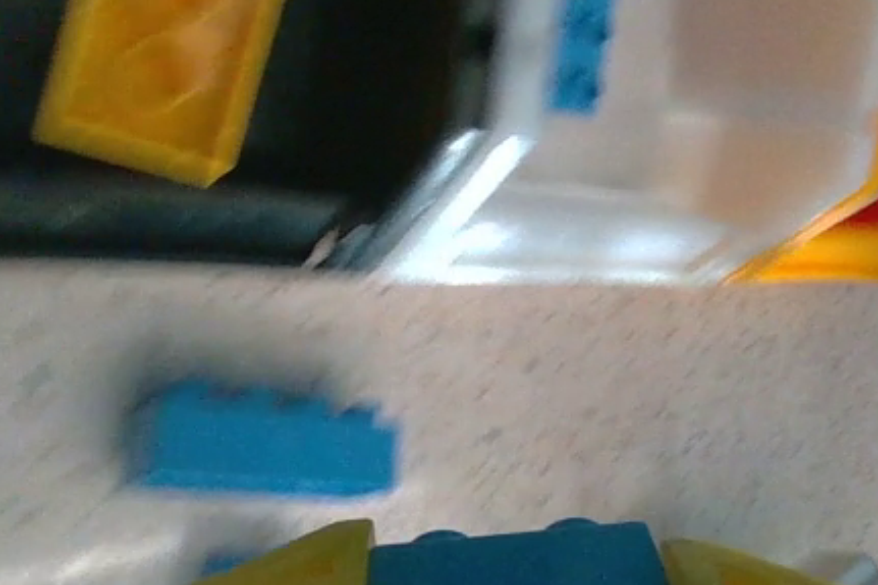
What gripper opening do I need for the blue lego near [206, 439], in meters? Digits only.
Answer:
0.025
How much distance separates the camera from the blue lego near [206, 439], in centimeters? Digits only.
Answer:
18.5
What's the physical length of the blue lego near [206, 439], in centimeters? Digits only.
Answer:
6.4
